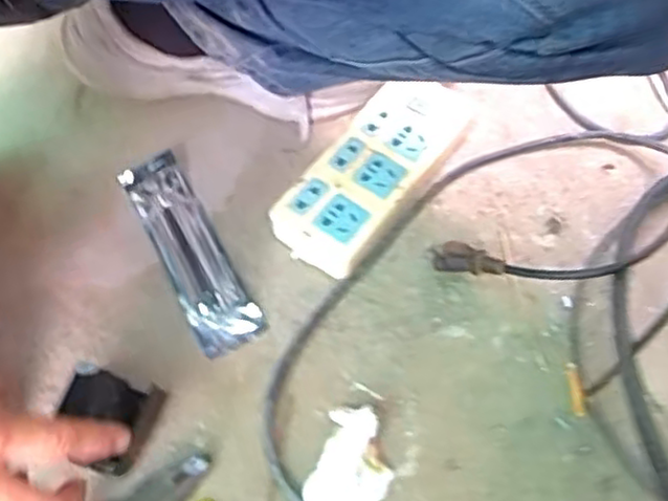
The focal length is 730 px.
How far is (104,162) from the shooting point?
2.058 ft

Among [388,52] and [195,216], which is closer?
[388,52]

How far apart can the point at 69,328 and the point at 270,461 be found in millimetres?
185

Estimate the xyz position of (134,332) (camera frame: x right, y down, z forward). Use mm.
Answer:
(-149, 59, 569)

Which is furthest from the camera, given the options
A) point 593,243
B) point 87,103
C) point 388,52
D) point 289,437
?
point 87,103

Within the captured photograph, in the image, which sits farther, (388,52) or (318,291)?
(318,291)

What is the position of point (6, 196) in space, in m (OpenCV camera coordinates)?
(-0.264, -0.046, 0.606)

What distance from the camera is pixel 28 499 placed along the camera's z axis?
1.354 feet

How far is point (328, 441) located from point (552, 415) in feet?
0.521

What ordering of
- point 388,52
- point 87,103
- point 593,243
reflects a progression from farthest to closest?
point 87,103, point 593,243, point 388,52

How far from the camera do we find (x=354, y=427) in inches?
19.97

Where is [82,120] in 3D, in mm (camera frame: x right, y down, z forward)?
(-219, -116, 642)

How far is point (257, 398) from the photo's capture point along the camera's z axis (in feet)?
1.763

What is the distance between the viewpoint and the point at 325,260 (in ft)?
1.851

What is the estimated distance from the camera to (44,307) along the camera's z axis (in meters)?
0.572

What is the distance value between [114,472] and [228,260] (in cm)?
16.6

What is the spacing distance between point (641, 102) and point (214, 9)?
397 mm

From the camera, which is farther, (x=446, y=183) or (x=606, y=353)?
(x=446, y=183)

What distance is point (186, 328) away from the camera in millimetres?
569

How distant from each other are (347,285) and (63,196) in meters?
0.248

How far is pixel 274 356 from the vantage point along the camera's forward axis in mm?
552

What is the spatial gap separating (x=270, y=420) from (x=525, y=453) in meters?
0.178

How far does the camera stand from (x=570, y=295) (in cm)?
55.6
